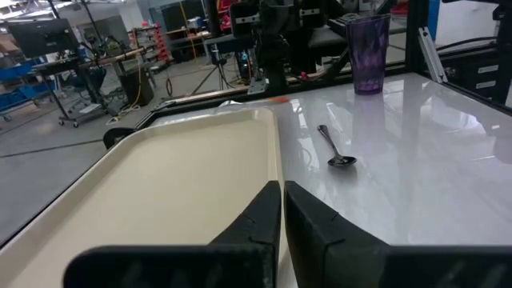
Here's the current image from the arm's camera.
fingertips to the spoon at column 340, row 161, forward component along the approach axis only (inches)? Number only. 10.2
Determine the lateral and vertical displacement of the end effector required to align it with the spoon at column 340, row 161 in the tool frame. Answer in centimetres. right: 11.1, down: 9.7
